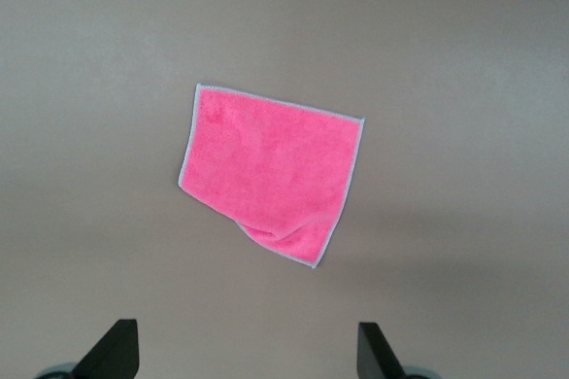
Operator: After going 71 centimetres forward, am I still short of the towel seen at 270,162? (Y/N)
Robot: N
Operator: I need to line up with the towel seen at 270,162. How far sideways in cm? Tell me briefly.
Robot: Maybe 0.6 centimetres right.
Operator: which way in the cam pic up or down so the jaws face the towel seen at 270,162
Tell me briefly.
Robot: The gripper should go up.
